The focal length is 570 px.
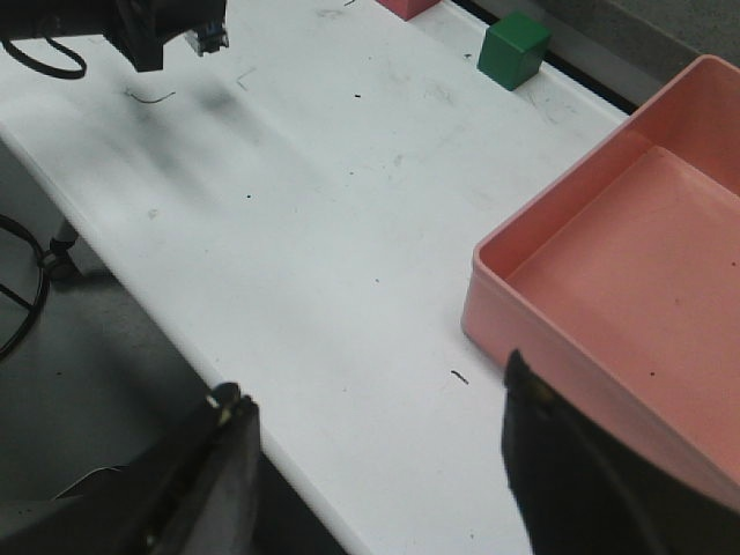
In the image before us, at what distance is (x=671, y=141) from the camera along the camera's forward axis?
1.793 feet

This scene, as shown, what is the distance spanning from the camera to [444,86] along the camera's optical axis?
1.949 ft

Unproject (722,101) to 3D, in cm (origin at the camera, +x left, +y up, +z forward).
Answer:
(-30.3, 13.9, 48.9)

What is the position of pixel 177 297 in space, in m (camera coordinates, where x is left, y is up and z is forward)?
(0.147, -0.026, 0.446)

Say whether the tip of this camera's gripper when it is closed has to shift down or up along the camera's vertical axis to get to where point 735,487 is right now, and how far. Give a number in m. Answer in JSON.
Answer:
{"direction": "down", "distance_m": 0.087}

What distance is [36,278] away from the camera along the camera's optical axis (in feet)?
4.298

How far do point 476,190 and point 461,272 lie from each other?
0.300 ft

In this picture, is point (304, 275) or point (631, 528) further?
point (304, 275)

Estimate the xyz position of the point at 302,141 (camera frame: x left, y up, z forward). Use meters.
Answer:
(0.061, 0.116, 0.541)

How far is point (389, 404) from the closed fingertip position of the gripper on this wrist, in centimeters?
30.5

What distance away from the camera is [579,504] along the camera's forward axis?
3.05 inches

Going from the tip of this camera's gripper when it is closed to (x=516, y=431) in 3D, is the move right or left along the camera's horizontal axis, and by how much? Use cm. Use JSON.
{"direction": "right", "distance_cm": 2.4}

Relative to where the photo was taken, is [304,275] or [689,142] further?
[689,142]

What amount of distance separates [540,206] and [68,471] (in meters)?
1.074

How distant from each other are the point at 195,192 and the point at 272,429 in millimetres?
222

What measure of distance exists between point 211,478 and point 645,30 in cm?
56.4

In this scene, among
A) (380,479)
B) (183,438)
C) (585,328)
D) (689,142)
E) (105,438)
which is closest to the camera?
(183,438)

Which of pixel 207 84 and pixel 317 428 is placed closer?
pixel 317 428

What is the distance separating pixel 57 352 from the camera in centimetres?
122.6

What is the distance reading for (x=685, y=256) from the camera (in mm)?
492

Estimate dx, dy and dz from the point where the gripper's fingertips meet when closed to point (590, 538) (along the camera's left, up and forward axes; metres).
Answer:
(-0.026, -0.003, -0.043)

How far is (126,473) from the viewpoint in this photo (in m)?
0.080

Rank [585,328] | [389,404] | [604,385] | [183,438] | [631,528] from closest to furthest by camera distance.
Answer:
[631,528], [183,438], [604,385], [389,404], [585,328]

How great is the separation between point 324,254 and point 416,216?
91mm

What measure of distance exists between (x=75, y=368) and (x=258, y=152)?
91.0cm

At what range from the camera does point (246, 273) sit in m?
0.461

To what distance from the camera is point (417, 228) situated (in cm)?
49.8
